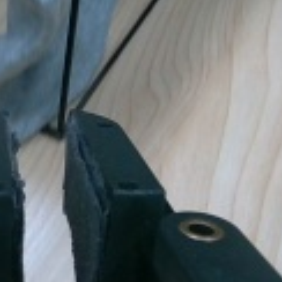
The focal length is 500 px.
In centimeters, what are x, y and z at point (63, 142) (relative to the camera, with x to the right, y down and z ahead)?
(-3.7, 0.0, 24.5)

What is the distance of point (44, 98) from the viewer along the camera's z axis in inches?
9.44

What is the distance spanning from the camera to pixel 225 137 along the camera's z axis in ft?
0.815

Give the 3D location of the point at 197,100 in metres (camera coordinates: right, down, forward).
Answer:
(0.025, -0.019, 0.259)

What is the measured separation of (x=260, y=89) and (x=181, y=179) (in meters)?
0.061

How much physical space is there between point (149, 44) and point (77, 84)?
4.5cm

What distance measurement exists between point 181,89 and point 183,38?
0.033 meters

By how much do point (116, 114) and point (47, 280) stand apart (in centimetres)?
9.0

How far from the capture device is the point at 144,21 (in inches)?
11.27

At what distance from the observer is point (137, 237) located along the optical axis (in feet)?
0.259

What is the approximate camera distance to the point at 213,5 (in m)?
0.292

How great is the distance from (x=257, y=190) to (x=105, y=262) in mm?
165

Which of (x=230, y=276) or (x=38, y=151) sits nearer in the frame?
(x=230, y=276)

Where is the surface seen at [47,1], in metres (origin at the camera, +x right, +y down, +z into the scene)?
(-0.032, -0.049, 0.174)

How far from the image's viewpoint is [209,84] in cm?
26.4

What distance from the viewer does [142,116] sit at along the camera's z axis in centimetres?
25.4

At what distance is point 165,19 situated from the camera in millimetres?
288

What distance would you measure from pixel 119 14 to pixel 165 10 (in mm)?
25

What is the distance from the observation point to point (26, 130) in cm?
24.0
